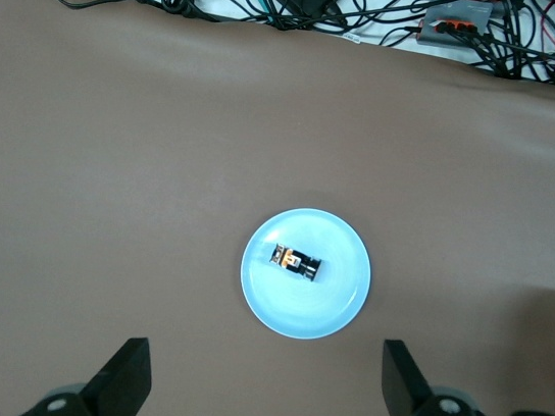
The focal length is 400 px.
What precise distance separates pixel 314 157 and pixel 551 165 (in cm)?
36.0

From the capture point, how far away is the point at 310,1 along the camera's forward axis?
1.997ft

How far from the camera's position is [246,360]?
574 mm

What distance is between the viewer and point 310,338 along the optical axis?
1.828ft

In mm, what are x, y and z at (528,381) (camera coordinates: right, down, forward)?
(365, 253, 554)

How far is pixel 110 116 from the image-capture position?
2.028 feet

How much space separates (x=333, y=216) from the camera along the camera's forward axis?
57.0 cm

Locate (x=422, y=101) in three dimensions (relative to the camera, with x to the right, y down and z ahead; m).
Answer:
(0.223, -0.164, 0.600)

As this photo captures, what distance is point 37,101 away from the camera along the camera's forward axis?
62.6 centimetres

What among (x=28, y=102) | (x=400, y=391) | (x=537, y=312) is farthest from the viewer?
(x=28, y=102)

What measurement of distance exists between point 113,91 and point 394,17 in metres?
0.46

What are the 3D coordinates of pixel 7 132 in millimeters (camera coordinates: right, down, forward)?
(-417, -118, 623)

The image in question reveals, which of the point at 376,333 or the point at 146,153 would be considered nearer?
the point at 376,333

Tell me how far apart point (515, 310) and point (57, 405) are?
2.043ft

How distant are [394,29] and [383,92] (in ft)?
0.35

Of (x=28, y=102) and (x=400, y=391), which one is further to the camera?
(x=28, y=102)

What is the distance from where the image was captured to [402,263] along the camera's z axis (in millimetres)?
578

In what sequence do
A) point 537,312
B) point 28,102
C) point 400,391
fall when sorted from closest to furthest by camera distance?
1. point 400,391
2. point 537,312
3. point 28,102

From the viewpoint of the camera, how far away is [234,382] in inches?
22.50

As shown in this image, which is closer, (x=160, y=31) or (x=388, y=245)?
(x=388, y=245)

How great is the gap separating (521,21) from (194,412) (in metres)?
0.78

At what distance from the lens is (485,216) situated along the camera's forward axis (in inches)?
22.80

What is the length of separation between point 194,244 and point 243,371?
0.654 ft
